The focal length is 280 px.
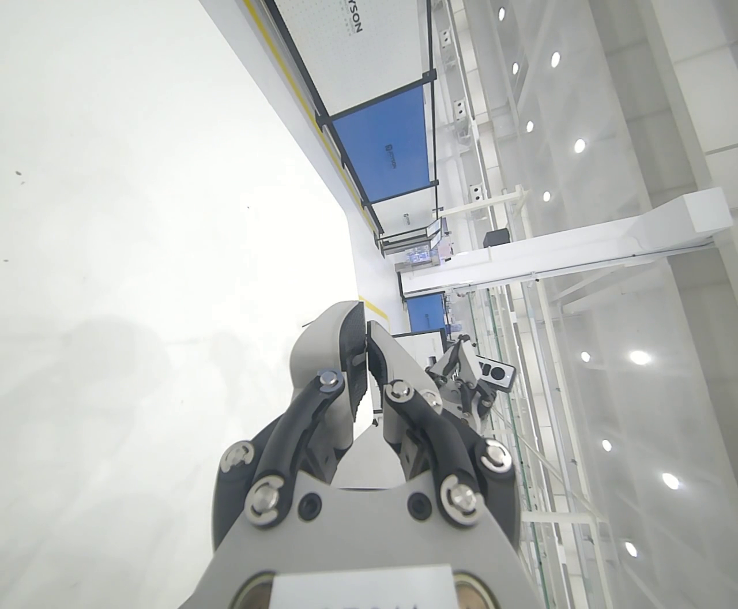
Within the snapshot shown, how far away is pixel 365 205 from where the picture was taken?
3.380 meters

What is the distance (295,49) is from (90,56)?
215.1 cm

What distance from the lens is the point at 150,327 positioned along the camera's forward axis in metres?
0.194

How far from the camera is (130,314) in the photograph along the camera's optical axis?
182 mm

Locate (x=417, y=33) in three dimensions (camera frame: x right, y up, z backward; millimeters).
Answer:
(334, 1805, -1587)

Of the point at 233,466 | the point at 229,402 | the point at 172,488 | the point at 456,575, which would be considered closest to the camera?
the point at 456,575

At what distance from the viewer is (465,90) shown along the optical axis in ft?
12.475

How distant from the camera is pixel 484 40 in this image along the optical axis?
388.4 cm

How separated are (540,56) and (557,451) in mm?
5557

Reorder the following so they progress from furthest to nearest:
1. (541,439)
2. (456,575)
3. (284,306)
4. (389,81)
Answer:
(541,439) → (389,81) → (284,306) → (456,575)

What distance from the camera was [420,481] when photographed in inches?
2.55

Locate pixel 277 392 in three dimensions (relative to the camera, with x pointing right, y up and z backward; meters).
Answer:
(-0.109, -0.091, -0.331)

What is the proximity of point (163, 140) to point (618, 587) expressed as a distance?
5.871 metres

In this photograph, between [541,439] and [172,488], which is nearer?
[172,488]

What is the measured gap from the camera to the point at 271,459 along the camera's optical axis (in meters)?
0.067

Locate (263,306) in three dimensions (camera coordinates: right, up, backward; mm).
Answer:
(-126, 17, -331)

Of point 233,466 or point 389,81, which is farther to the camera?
point 389,81

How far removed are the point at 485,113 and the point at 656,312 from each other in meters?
3.692

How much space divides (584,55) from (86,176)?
14.694ft

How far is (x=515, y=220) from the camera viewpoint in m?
4.094

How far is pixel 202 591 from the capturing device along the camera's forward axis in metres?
0.048

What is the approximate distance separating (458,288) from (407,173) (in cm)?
173.2

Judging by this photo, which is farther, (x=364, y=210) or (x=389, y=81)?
(x=364, y=210)
